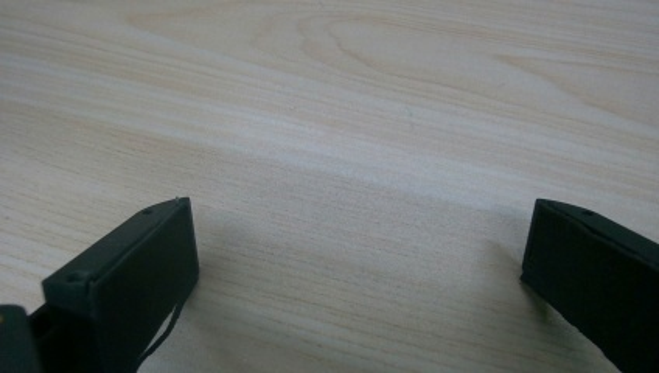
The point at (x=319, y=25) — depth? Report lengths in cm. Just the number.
14.5
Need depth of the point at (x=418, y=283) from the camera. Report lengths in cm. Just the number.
9.5
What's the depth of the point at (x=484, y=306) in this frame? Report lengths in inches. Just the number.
3.6
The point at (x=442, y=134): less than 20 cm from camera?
yes
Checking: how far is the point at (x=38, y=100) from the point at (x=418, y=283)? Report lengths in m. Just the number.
0.151
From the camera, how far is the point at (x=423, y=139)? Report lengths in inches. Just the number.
4.6
